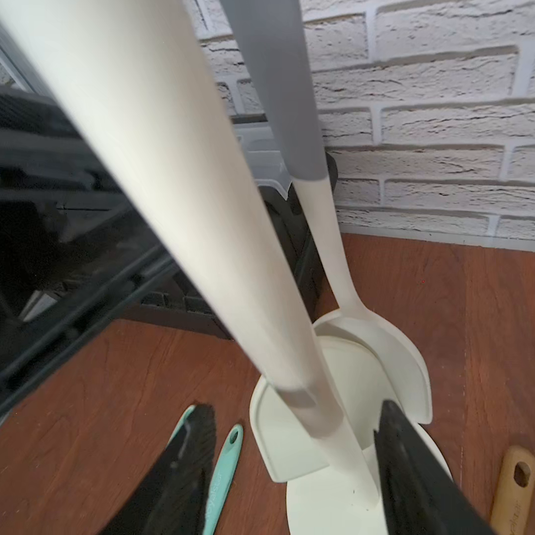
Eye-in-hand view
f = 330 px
How far is the teal handle at (x=222, y=476) from the end of the gripper fingers? Round it.
Answer: About 11 inches
